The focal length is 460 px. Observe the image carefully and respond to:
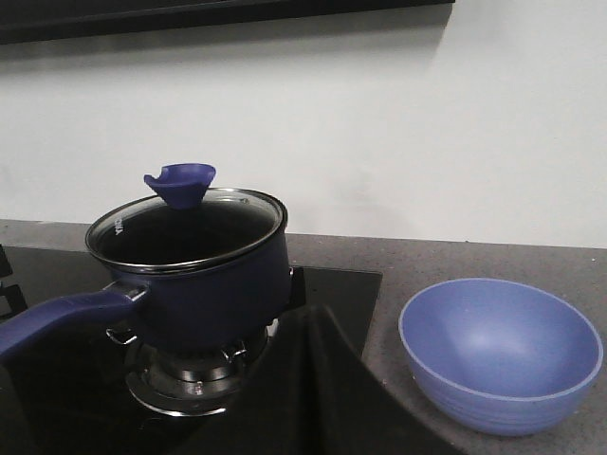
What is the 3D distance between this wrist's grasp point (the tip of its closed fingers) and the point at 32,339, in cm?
24.9

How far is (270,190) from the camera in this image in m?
0.681

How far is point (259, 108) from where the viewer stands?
627 mm

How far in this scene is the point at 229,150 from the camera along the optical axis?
66.6 centimetres

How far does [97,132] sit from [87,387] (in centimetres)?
41.0

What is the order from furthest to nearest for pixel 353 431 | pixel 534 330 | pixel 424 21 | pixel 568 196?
pixel 568 196, pixel 424 21, pixel 534 330, pixel 353 431

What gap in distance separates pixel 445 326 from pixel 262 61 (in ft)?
1.281

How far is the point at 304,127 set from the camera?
623 mm

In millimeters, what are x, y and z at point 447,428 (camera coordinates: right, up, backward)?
(112, -169, -375)

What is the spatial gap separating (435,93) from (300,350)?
0.529m

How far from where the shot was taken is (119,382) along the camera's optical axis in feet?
1.476

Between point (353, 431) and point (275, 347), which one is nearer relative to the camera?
point (353, 431)

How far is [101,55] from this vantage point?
65.1cm

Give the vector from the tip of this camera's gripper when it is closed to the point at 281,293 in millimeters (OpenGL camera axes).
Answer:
(-24, -36, -299)

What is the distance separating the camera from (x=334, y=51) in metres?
0.571

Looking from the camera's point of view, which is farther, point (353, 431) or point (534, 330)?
point (534, 330)

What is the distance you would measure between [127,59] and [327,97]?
28.4 cm

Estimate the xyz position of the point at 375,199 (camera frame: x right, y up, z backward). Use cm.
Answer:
(9.5, 2.6, -64.9)

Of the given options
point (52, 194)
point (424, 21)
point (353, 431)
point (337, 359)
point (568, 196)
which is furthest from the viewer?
point (52, 194)

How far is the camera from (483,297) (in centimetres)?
43.6

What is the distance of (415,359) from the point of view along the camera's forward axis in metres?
0.346

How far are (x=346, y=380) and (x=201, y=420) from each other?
365 mm

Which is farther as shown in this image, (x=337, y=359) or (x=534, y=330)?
(x=534, y=330)

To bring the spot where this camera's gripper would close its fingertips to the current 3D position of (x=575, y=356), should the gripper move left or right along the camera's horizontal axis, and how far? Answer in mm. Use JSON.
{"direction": "right", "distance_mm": 208}

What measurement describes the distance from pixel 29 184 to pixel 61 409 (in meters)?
0.505

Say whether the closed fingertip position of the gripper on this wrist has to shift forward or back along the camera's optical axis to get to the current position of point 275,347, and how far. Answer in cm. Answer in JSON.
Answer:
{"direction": "back", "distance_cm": 2.5}

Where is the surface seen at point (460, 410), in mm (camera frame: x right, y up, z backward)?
(109, -137, -333)
